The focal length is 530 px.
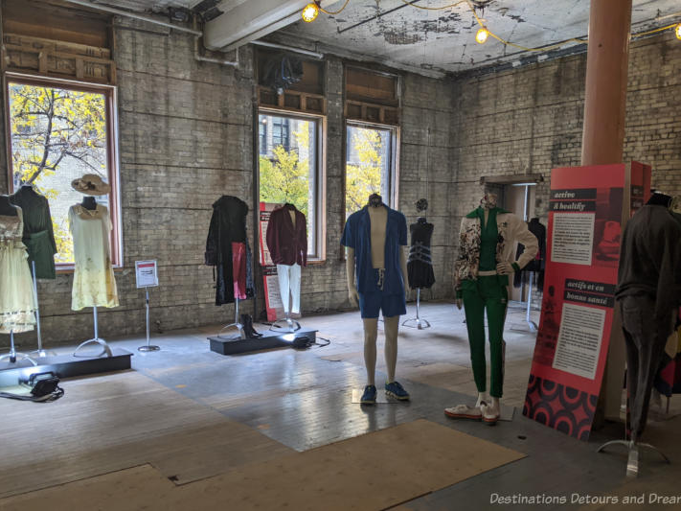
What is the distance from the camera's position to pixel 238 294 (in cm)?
644

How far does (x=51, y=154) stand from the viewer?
653cm

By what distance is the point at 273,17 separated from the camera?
21.1 ft

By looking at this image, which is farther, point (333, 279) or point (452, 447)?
point (333, 279)

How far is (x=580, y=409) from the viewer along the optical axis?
12.2ft

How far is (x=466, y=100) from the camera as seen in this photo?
1041 centimetres

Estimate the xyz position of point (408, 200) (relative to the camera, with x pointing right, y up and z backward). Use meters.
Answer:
(1.28, 1.03, -10.04)

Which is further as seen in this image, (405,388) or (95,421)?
(405,388)

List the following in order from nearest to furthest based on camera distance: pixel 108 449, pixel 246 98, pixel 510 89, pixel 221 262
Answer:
pixel 108 449, pixel 221 262, pixel 246 98, pixel 510 89

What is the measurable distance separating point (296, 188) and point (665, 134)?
216 inches

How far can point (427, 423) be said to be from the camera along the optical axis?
397 centimetres

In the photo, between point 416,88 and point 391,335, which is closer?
point 391,335

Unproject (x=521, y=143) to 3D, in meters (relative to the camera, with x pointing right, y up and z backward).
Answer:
(3.22, 2.00, -9.54)

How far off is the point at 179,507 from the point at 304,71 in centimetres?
731

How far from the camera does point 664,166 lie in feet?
25.4

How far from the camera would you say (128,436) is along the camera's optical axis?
12.1ft

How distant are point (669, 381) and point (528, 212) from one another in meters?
5.91

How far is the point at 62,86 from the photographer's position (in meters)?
6.56

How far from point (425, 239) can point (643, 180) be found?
13.2 ft

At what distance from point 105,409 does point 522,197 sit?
7.96m

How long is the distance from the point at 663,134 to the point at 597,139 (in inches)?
186

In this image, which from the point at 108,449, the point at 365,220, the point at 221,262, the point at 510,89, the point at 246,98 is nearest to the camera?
the point at 108,449

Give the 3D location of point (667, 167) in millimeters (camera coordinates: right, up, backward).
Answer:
(4660, 1258, -7698)
